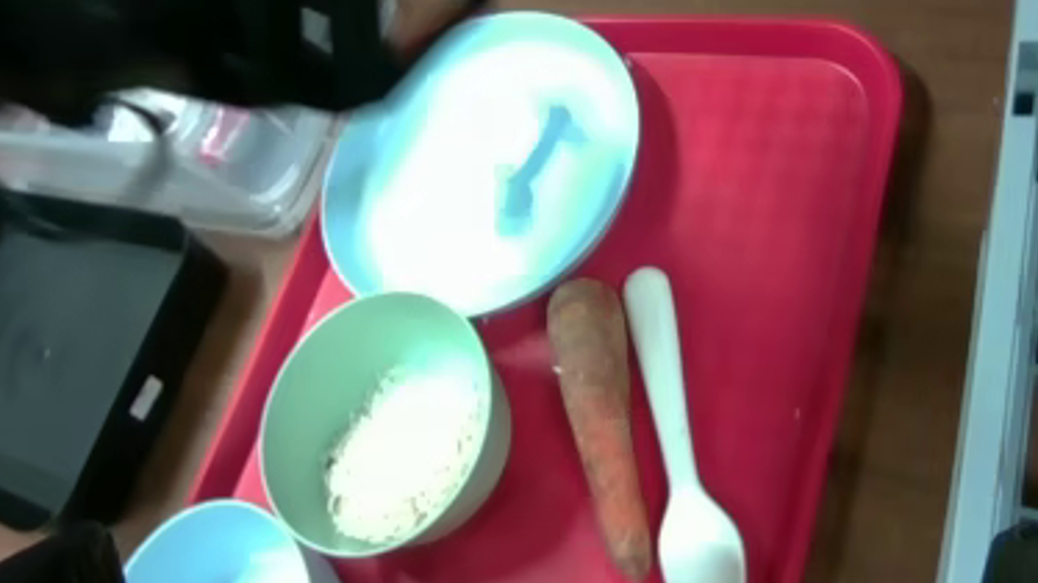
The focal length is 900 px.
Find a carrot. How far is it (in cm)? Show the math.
Position in the image: (589, 326)
Opposite edges: (581, 280), (613, 561)
Apparent size = sqrt((613 - 581)^2 + (561 - 280)^2) = 283 px
True size: about 11.7 cm
Depth = focal length * true size / apparent size = 900 * 11.7 / 283 = 37.2 cm
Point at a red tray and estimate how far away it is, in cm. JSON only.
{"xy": [747, 217], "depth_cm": 41.4}
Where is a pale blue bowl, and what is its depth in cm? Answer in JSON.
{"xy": [217, 573], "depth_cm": 42.3}
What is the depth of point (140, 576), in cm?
40.5
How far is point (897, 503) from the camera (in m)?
0.34
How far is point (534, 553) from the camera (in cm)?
38.5
